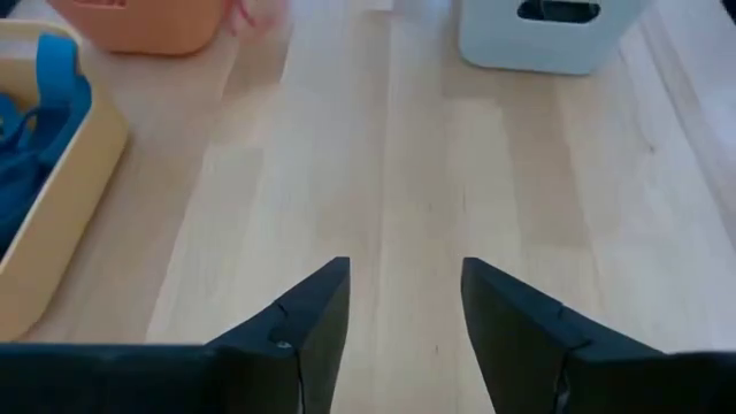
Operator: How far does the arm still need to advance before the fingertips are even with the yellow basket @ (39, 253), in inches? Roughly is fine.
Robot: Approx. 4 inches
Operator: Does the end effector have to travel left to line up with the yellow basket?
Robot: Yep
